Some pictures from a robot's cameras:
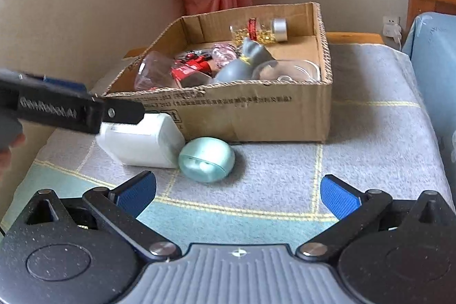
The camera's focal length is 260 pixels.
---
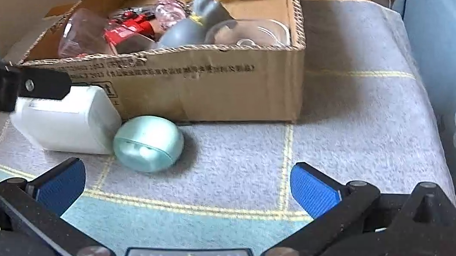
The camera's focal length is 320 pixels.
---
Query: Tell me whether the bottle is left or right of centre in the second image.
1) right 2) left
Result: 2) left
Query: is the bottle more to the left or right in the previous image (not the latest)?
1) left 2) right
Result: 1) left
